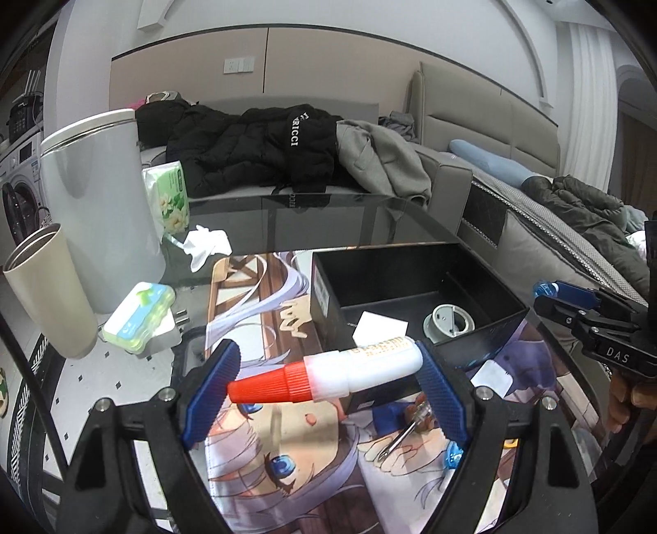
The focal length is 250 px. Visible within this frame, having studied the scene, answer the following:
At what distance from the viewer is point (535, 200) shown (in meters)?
0.875

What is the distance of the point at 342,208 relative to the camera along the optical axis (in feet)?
1.710

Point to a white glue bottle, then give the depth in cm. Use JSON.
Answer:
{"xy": [360, 364], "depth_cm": 9.7}

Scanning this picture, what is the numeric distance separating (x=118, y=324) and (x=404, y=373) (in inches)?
9.16

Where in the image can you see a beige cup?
(49, 288)

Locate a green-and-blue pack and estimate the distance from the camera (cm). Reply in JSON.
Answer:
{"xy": [140, 316], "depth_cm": 18.2}

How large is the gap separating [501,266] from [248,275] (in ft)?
2.578

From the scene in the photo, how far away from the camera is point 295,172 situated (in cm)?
75.8

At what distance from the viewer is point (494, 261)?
74.2cm

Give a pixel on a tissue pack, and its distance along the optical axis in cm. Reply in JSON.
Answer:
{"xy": [168, 196], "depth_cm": 33.1}

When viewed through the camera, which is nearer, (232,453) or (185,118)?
(232,453)

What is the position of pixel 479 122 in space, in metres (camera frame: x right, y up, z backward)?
(1.031, 1.018, -1.247)

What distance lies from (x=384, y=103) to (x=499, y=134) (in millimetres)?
911

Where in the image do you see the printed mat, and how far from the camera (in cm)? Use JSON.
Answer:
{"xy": [287, 452], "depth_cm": 14.4}

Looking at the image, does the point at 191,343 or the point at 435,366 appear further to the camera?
the point at 191,343

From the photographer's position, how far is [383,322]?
219 mm

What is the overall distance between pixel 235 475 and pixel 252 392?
9.9 centimetres

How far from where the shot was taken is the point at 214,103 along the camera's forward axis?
3.356ft

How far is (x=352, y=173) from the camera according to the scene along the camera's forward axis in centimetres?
83.0

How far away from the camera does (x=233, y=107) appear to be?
1061mm

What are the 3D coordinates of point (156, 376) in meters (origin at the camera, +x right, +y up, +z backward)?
(-0.153, -0.092, -0.175)

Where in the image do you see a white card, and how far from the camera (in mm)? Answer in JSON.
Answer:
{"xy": [380, 329], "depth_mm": 212}

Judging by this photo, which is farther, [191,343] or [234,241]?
[234,241]
